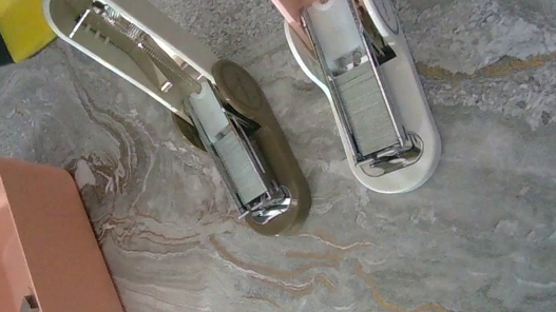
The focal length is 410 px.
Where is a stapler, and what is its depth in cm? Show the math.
Position in the image: (345, 38)
Opposite edges: (305, 72), (398, 20)
Apparent size = sqrt((398 - 305)**2 + (72 - 20)**2) = 107 px
True size ~ 3.1 cm
Distance = focal length * true size / apparent size = 410 * 3.1 / 107 = 11.9 cm
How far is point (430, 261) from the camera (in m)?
0.125
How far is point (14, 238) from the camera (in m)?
0.291
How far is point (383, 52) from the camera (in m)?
0.124
